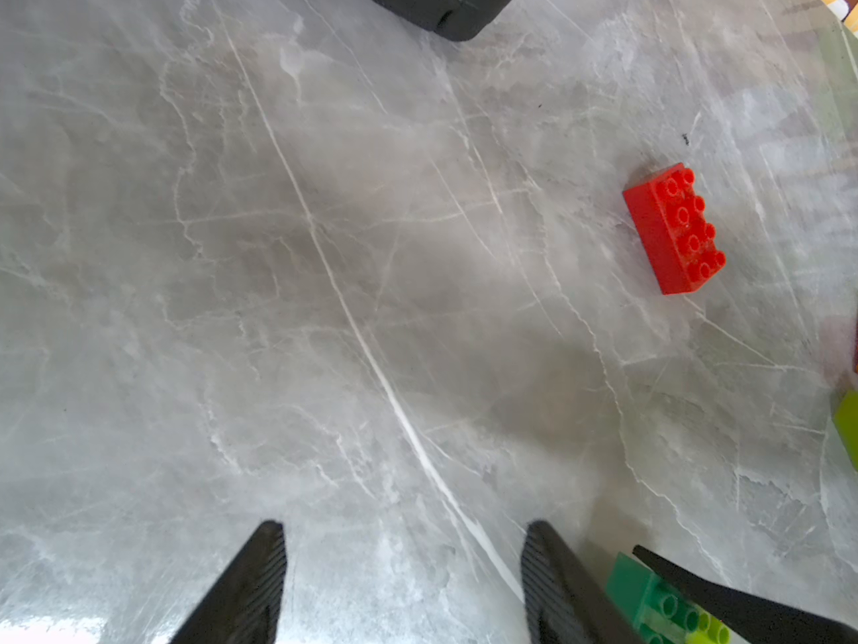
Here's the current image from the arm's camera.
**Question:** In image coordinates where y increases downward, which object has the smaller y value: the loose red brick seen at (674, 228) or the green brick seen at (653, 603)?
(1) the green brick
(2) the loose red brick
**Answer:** 2

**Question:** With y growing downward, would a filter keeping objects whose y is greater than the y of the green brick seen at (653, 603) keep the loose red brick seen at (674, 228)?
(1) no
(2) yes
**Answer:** 1

